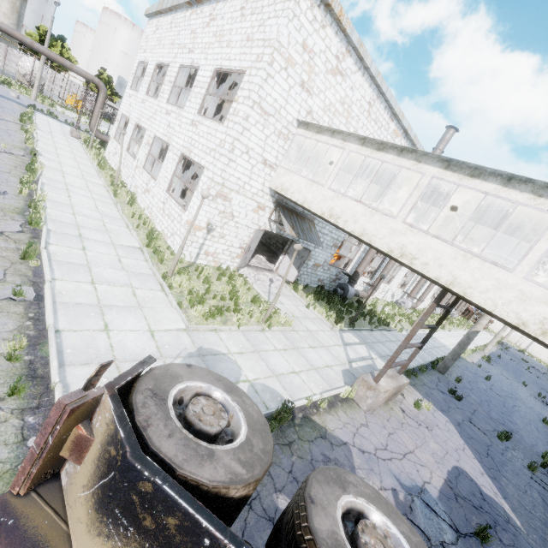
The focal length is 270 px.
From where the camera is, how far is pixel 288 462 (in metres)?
5.57

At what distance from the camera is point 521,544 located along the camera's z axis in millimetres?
6805

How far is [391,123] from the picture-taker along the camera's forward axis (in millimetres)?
15250

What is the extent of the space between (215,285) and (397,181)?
9.13 metres

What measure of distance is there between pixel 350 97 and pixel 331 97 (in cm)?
122

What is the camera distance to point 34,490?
174cm

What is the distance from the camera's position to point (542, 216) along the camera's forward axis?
849 centimetres

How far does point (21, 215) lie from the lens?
882 centimetres

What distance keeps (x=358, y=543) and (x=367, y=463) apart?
18.6 ft

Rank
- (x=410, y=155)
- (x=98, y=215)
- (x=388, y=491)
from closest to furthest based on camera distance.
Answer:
(x=388, y=491) < (x=410, y=155) < (x=98, y=215)

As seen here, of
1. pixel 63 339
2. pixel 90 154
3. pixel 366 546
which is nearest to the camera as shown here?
pixel 366 546

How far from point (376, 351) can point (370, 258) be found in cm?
762

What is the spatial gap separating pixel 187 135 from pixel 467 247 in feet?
124

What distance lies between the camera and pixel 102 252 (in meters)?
9.27

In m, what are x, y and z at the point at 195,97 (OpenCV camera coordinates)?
(-3.80, -8.57, 13.28)

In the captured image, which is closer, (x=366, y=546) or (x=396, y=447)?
(x=366, y=546)

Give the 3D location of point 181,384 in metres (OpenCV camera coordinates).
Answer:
(-0.81, 0.96, 2.40)

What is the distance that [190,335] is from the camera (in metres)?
7.66

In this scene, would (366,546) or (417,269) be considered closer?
(366,546)

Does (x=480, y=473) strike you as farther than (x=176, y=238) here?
No

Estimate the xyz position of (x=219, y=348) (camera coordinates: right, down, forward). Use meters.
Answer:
(-1.55, 2.11, 7.79)

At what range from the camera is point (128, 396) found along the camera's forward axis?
6.59ft

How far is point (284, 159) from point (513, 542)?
14136 mm
